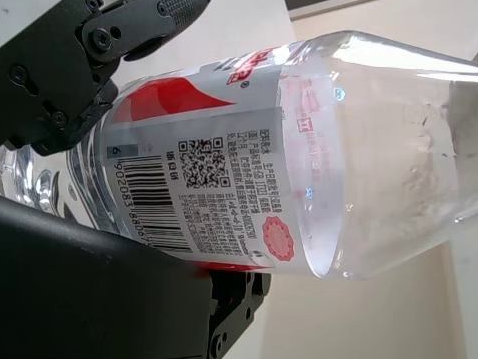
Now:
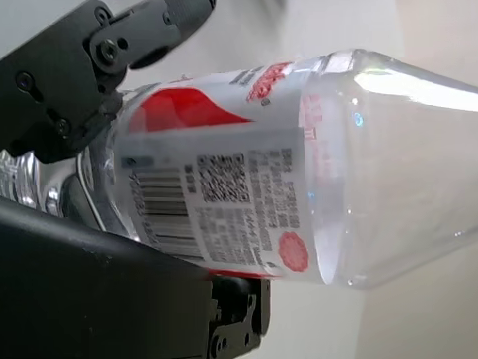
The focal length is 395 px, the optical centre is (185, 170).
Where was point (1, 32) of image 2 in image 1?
out of view
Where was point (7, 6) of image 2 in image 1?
out of view
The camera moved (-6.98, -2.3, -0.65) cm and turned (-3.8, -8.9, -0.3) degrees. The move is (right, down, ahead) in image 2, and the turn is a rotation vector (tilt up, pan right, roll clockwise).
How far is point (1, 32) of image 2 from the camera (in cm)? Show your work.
In image 1: out of view, so can't triangulate
Depth by eye ≈ 14.9 cm
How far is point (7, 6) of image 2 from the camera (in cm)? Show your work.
In image 1: out of view, so can't triangulate
Depth by eye ≈ 15.1 cm
